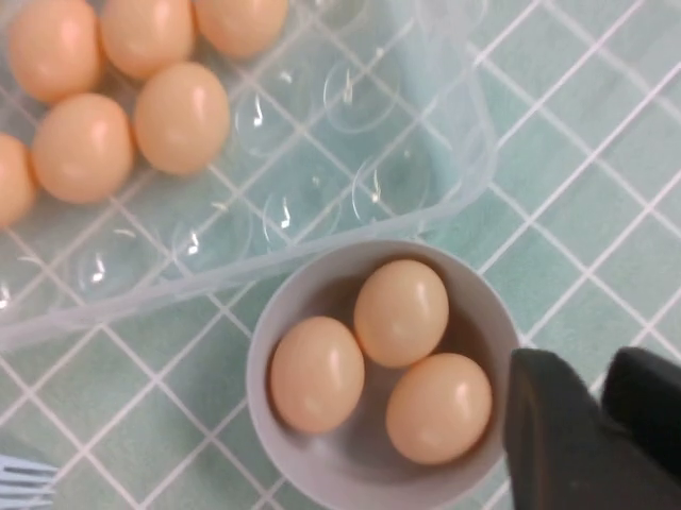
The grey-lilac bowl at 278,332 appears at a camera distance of 299 millimetres.
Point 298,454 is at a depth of 293 millimetres.
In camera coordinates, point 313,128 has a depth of 343 millimetres.
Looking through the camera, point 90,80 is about 322 millimetres away.
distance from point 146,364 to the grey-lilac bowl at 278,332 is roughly 73 millimetres
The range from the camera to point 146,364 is 322 millimetres.
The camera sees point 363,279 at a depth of 315 millimetres.
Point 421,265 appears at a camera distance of 297 millimetres.
